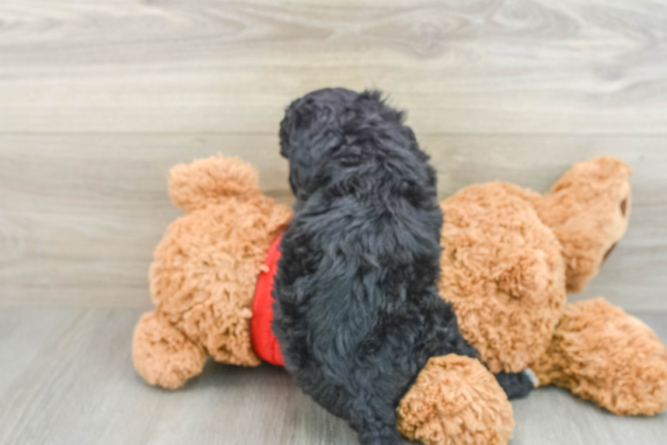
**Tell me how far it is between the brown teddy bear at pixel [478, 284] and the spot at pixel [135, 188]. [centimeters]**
approx 33.4 centimeters

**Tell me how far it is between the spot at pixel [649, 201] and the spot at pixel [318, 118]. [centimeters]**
approx 33.0 centimeters

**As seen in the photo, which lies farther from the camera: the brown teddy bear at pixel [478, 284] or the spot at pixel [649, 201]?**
That would be the spot at pixel [649, 201].

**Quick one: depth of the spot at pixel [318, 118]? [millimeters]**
It's 486 millimeters away.

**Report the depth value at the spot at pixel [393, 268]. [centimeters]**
I'd say 46.5 centimeters.

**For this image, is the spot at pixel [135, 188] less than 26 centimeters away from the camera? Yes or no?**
no

